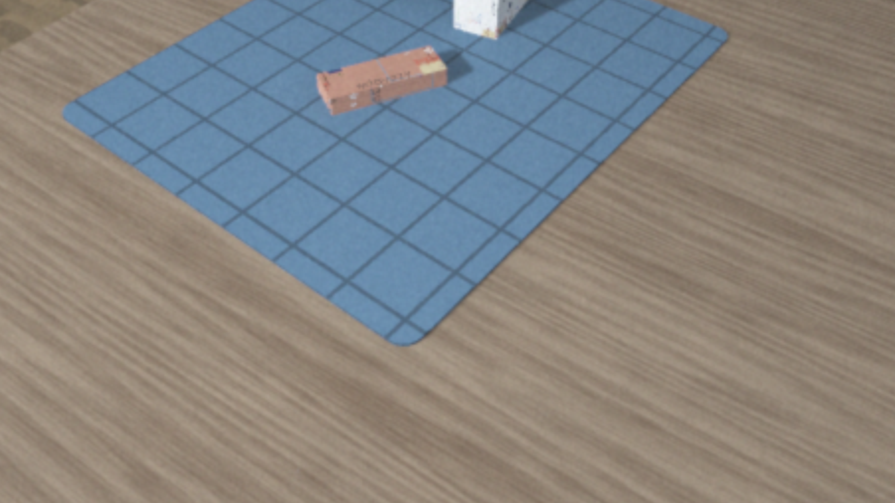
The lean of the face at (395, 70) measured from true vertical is 89 deg.
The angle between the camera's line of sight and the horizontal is 48 deg.
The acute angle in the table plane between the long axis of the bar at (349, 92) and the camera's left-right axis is 24 deg.
